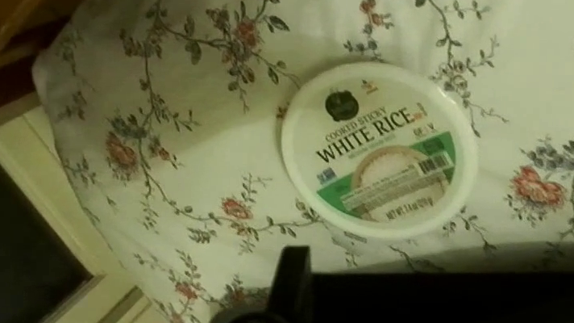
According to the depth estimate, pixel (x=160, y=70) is 47.5 cm from the camera.
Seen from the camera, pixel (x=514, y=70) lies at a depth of 35.6 cm.
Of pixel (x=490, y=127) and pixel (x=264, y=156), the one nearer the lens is pixel (x=490, y=127).
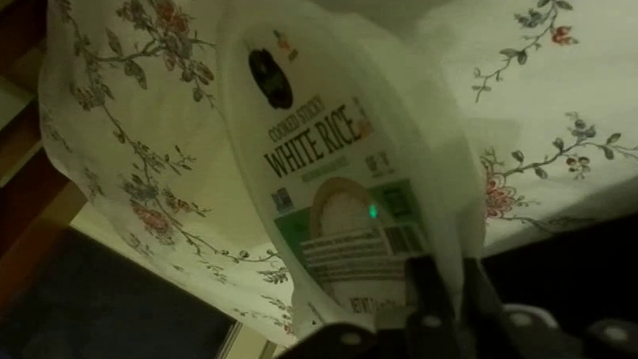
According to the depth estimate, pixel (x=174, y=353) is 79.6 cm from the camera.
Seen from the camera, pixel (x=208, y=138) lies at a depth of 32.3 cm.
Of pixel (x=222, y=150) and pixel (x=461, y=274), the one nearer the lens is pixel (x=461, y=274).
